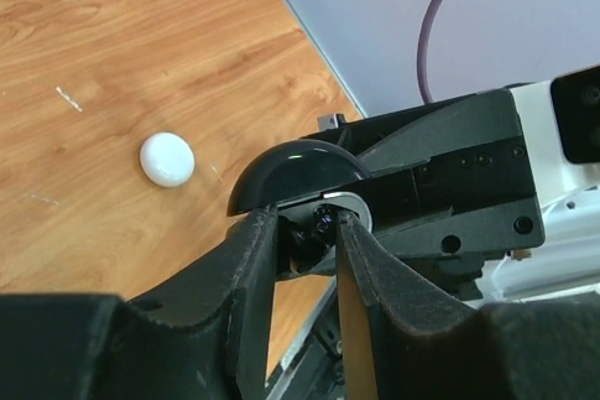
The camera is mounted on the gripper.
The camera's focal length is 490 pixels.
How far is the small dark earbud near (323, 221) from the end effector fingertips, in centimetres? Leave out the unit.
0.7
